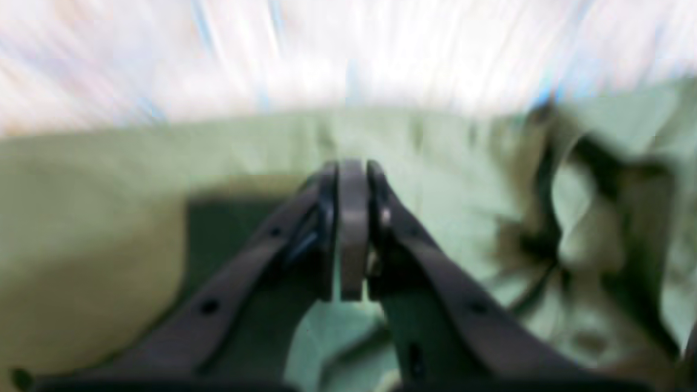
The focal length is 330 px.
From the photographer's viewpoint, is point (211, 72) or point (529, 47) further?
point (529, 47)

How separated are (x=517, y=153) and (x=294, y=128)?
0.13 meters

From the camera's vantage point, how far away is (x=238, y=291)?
6.6 cm

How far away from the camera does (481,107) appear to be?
0.655ft

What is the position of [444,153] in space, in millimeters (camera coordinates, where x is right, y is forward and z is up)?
(55, 188, 24)

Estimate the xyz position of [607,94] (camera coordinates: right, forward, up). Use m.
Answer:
(0.186, 0.234, 0.073)

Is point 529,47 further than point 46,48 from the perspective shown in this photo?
Yes

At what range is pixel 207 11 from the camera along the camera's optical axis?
0.15 meters

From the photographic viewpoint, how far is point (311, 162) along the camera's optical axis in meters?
0.17

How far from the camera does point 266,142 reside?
0.16 m

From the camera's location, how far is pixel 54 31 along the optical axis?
129 millimetres

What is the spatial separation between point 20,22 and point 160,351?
0.494 ft

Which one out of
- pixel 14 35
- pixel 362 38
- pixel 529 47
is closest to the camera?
pixel 14 35

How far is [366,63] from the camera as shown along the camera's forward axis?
0.17 metres

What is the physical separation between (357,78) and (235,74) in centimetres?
6.0

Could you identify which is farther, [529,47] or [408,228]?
[529,47]

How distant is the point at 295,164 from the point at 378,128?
4.9 centimetres

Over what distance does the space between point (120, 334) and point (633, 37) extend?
374mm

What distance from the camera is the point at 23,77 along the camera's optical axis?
0.418ft

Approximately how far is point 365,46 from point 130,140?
0.393ft

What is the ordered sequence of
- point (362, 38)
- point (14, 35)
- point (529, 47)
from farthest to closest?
point (529, 47), point (362, 38), point (14, 35)

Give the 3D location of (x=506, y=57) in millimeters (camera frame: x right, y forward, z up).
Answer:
(98, 204, 86)

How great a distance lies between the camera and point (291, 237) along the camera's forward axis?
0.274 ft
